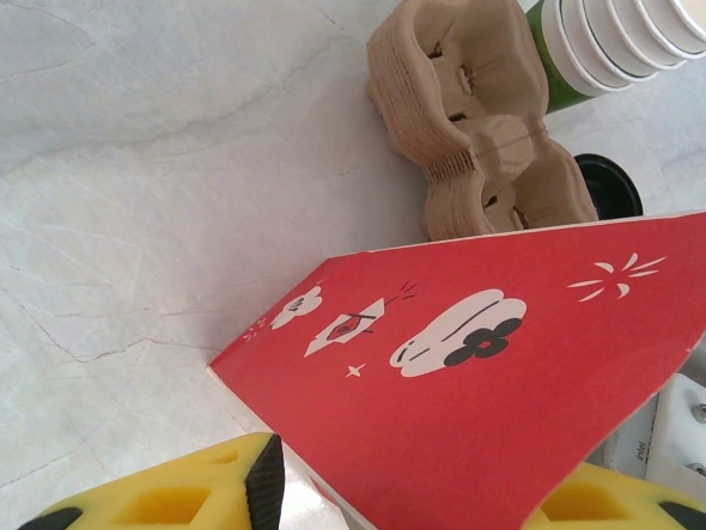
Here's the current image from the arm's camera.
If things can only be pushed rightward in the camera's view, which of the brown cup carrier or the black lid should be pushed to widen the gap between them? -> the black lid
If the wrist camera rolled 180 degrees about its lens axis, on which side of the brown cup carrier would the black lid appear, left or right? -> left
